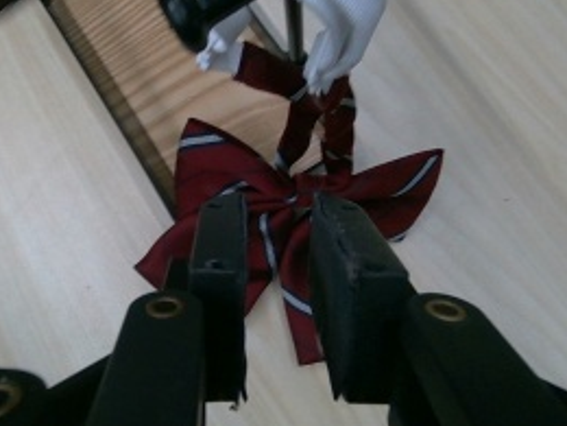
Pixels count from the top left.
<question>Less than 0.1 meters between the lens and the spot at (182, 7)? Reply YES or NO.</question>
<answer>YES.</answer>
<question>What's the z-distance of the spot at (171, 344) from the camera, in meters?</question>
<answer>Roughly 0.063 meters.</answer>
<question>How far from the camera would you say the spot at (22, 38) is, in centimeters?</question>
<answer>Roughly 28.7 centimeters.</answer>
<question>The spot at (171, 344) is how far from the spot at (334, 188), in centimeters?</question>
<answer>Roughly 17.5 centimeters.</answer>
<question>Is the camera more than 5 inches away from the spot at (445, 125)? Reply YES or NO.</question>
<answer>YES.</answer>
